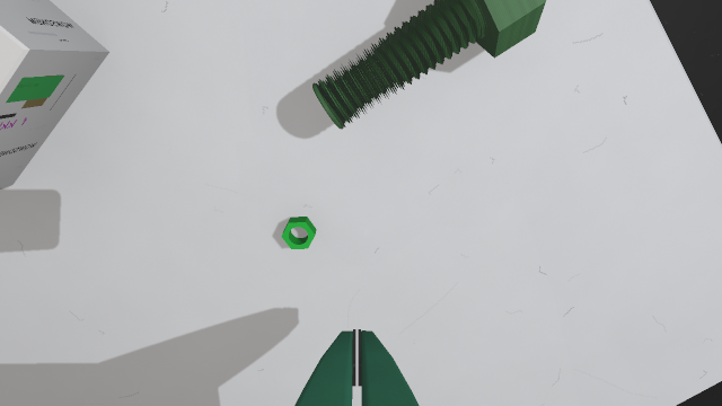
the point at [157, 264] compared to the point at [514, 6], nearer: the point at [514, 6]
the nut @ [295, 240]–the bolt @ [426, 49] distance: 0.10 meters
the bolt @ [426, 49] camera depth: 0.13 meters
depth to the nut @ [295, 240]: 0.17 meters
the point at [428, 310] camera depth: 0.19 meters
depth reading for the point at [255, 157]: 0.17 meters
